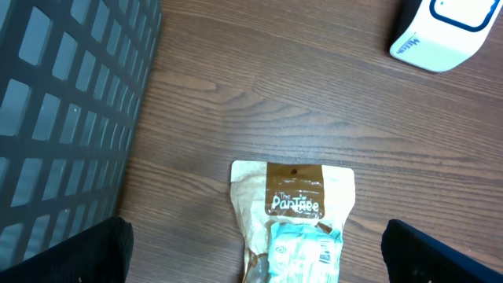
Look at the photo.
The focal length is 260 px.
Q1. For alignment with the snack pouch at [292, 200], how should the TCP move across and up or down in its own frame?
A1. The gripper should go 4.7 cm right and 11.8 cm down.

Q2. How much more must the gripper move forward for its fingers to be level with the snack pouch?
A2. 16.6 cm or so.

